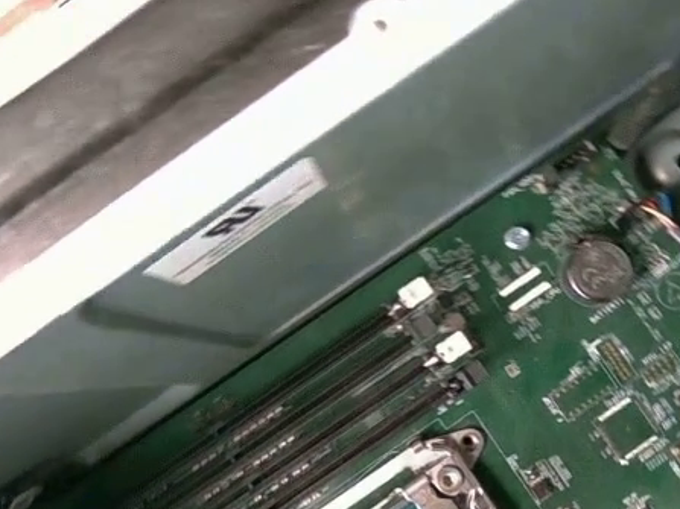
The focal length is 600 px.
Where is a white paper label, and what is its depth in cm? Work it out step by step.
Location: (301, 181)
Edge pixels: (161, 279), (319, 168)
Size in the image = √((319 - 161)² + (279 - 168)²) = 193 px
Physical size ≈ 3.0 cm
Distance from the camera = focal length × physical size / size in the image = 600 × 3.0 / 193 = 9.3 cm
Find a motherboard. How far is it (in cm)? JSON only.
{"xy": [540, 409], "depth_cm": 19.8}
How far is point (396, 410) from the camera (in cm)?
19.7
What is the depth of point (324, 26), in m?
0.054
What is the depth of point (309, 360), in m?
0.200
